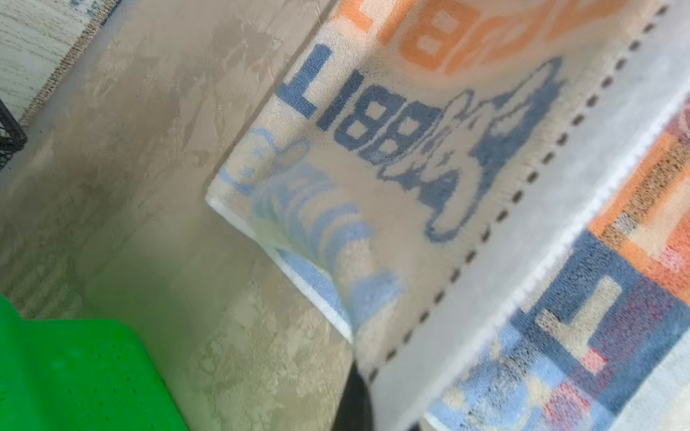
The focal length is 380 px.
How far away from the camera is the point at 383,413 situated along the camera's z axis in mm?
78

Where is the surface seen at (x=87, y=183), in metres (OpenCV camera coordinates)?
(-0.198, -0.026, 0.314)

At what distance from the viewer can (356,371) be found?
92mm

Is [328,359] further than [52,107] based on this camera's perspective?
No

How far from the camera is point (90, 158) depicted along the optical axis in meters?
0.313

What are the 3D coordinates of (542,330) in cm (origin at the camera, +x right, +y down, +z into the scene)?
(10.6, 5.6, 20.1)

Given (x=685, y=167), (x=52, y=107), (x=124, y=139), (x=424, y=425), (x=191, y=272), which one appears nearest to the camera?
(x=685, y=167)

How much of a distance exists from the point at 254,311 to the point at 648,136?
0.237m

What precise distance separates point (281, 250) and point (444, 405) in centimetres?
12.7

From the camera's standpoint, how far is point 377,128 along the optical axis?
0.692 ft

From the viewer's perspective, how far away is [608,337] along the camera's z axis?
0.622 ft

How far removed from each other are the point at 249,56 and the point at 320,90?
0.063m

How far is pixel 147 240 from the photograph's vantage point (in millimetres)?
291

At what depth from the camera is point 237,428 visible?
260mm

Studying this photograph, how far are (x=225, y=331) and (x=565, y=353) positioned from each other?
20.3cm

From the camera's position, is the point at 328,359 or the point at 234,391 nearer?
the point at 328,359

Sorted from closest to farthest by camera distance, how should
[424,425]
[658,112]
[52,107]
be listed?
[658,112]
[424,425]
[52,107]

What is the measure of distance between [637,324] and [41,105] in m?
0.456

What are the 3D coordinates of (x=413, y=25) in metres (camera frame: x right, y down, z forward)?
(0.042, -0.107, 0.213)

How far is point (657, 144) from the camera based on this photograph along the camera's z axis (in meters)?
0.181

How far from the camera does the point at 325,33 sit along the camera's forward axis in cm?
24.4

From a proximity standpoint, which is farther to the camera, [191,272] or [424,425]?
[191,272]

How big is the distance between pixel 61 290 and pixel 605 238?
0.374m
